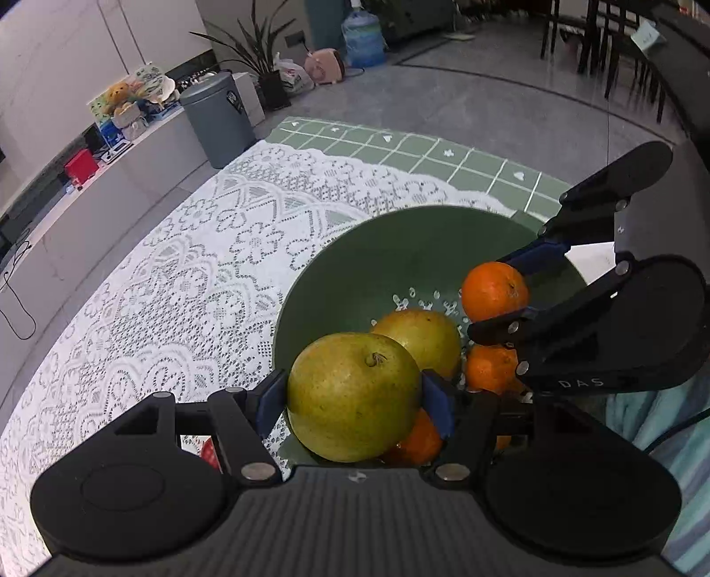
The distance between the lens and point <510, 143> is 109 centimeters.
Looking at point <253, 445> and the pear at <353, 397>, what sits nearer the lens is point <253, 445>.
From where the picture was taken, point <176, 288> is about 35 centimeters away.
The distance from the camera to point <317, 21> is 169 centimeters.
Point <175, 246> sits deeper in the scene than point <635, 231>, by 30 centimeters.
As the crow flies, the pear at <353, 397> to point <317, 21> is 250 centimeters.
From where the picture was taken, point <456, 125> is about 122 centimeters away.
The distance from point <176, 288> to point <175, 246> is 8 centimeters.
